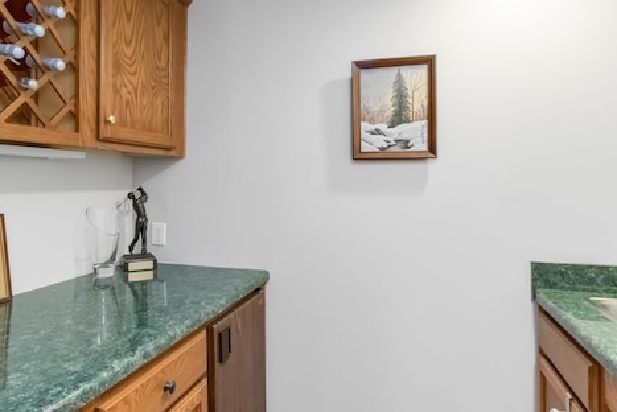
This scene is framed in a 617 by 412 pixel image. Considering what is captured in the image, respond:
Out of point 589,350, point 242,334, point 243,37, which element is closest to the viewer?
point 589,350

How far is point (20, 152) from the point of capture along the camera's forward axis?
1.33 m

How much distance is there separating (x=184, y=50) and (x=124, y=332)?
4.62 ft

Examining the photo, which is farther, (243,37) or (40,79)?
(243,37)

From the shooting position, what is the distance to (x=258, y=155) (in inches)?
77.1

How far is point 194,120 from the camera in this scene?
2.04 m

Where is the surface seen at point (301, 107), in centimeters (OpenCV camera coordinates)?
(-3, -44, 190)

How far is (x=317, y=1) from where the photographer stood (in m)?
1.88

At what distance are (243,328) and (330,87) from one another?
1079mm

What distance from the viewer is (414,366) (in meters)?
1.80

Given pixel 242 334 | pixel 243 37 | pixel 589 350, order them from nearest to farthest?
pixel 589 350, pixel 242 334, pixel 243 37

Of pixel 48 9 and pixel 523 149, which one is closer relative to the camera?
pixel 48 9

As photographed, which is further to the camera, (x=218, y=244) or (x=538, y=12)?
(x=218, y=244)

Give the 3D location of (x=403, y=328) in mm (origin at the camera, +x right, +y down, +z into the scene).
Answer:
(399, 517, 1810)

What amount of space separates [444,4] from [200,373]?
167 centimetres

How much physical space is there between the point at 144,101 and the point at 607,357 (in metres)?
1.73

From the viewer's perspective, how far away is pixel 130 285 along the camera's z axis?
1656mm

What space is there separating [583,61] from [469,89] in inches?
15.8

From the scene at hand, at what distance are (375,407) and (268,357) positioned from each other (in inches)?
20.4

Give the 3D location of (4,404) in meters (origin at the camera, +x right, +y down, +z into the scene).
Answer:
(-0.55, 0.36, 0.74)

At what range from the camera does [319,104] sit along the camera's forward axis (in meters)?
1.88

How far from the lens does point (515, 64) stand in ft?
5.57

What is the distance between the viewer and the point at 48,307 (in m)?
1.35
